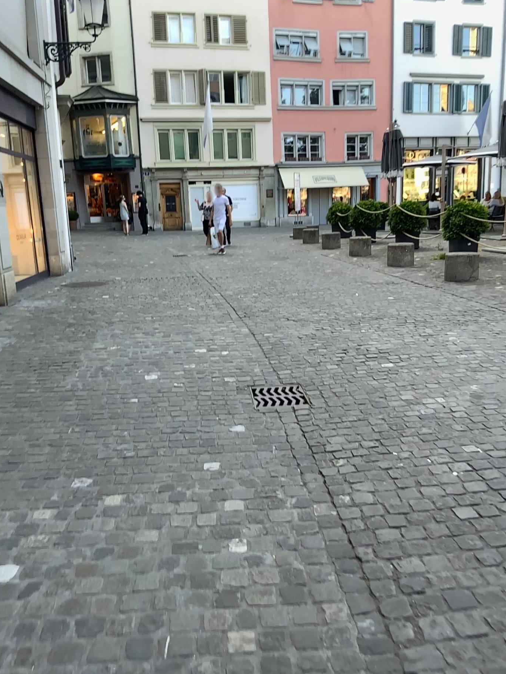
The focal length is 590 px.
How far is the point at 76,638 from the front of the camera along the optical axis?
71.2 inches

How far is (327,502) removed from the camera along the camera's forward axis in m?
2.62

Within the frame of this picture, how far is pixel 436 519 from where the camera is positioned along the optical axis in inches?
95.4

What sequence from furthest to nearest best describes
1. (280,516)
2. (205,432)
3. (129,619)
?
(205,432) > (280,516) > (129,619)

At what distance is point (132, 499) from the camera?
2.69 meters

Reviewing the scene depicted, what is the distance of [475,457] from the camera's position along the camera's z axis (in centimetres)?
296

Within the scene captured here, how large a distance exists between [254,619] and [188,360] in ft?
10.6

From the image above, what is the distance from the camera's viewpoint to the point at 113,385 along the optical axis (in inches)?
172

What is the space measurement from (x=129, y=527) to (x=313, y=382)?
2144mm

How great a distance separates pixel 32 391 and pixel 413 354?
9.75 ft

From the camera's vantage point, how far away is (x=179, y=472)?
9.72 feet

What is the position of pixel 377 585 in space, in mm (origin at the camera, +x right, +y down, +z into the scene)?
(426, 853, 2038)

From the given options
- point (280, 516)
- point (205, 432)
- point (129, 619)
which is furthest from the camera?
point (205, 432)

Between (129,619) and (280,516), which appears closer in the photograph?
(129,619)

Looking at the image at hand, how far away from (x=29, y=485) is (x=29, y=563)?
679 mm

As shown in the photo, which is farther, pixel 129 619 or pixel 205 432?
pixel 205 432

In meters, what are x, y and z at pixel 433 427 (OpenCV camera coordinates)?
(1.03, 0.52, 3.39)

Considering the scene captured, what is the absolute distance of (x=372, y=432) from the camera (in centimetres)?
337

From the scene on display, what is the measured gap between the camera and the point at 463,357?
15.5ft

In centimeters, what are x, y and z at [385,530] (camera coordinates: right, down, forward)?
(53, 77, 237)

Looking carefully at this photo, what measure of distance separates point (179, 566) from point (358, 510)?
2.63ft

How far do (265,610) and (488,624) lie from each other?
688mm
